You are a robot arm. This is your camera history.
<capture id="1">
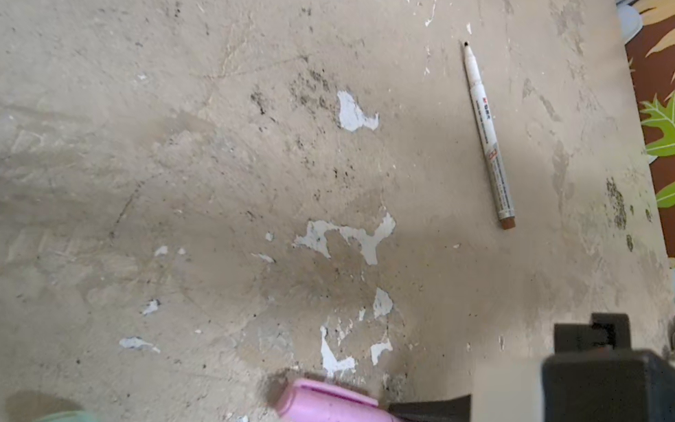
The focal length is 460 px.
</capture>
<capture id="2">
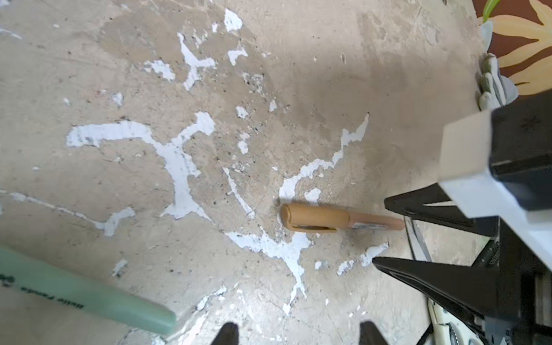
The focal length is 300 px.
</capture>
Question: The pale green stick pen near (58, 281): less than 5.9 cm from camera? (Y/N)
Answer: N

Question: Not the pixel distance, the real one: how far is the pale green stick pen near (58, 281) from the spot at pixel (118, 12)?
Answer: around 12.5 cm

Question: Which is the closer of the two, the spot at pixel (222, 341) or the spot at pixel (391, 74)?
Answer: the spot at pixel (222, 341)

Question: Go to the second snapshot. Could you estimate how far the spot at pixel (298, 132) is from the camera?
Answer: around 22.2 cm

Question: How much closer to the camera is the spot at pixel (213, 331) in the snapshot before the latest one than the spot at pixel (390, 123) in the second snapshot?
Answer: 11.7 cm

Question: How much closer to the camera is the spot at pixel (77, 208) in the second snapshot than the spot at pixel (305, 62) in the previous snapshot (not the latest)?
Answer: 10.8 cm

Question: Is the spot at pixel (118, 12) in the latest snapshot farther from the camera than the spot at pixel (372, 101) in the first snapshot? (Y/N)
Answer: N

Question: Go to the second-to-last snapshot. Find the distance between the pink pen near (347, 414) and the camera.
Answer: around 19.0 cm

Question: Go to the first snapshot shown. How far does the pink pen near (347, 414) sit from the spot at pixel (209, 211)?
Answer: around 9.8 cm

